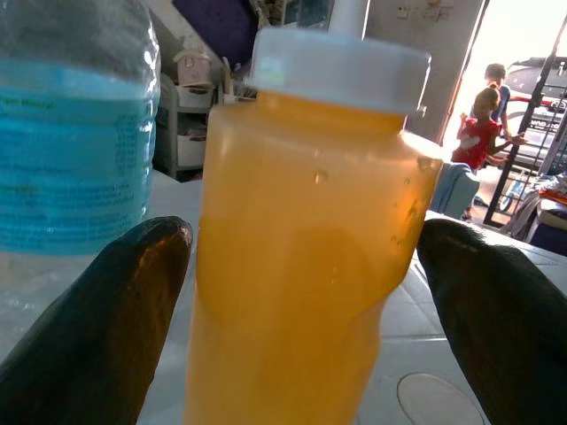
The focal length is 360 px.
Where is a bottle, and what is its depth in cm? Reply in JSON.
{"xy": [317, 185], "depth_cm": 6.6}
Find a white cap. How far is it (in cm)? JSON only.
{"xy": [307, 64], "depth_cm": 6.1}
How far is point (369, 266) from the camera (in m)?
0.073
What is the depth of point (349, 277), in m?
0.073
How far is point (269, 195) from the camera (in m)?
0.068
